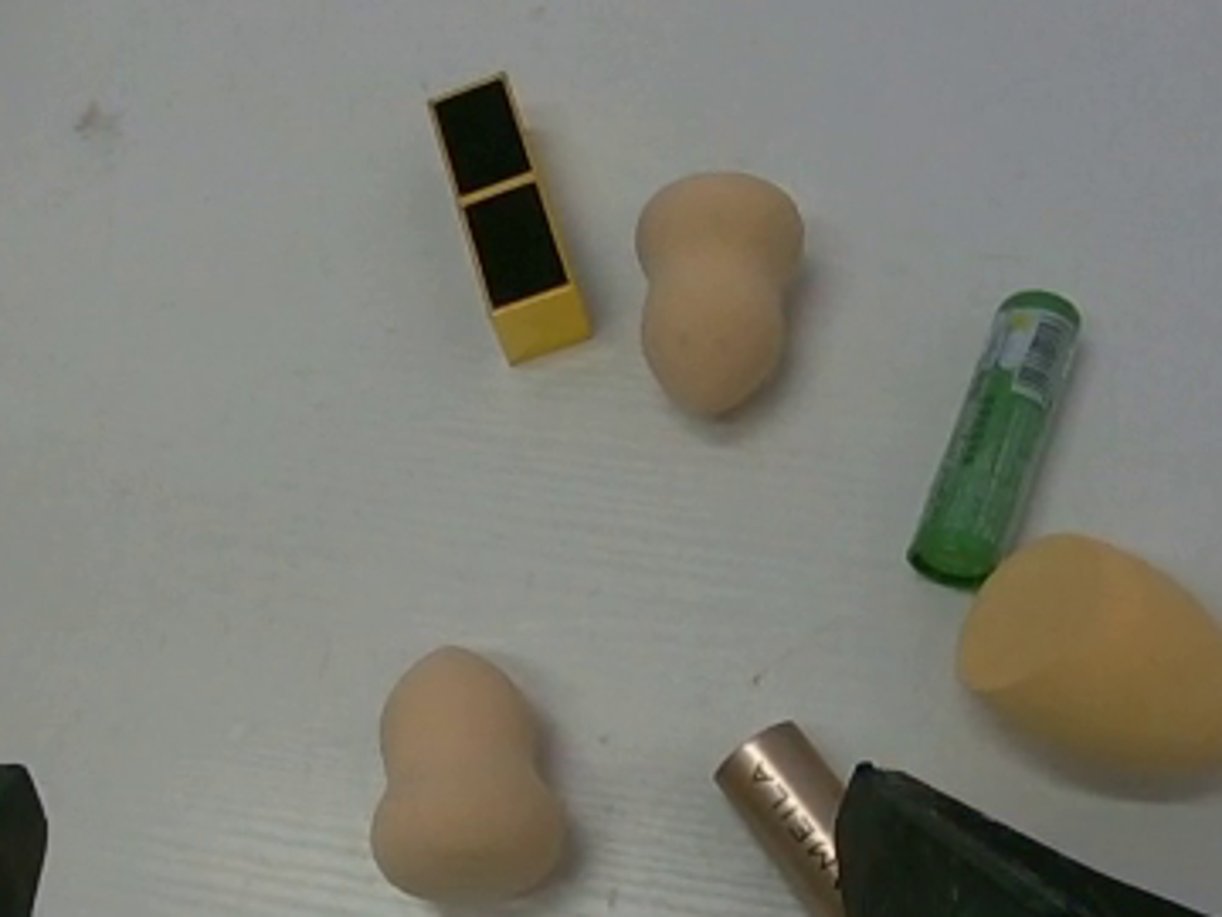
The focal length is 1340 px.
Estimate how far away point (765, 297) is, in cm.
29.9
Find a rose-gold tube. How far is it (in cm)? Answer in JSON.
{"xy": [789, 813], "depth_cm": 26.4}
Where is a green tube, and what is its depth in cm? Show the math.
Pixel: (992, 433)
Edge pixels: (949, 581), (1053, 294)
Apparent span = √((1053 - 949)² + (581 - 294)²) = 305 px
Actual span ≈ 6.8 cm
Distance from the camera = focal length · actual span / apparent span = 1340 · 6.8 / 305 = 29.9 cm
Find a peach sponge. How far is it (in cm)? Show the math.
Pixel: (466, 786)
Edge pixels: (470, 650), (470, 908)
Apparent span = 908 - 650 = 258 px
Actual span ≈ 5.4 cm
Distance from the camera = focal length · actual span / apparent span = 1340 · 5.4 / 258 = 28.0 cm
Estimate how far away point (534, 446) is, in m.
0.33
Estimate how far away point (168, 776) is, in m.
0.32
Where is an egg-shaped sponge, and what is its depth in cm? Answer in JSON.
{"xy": [1104, 657], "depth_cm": 24.1}
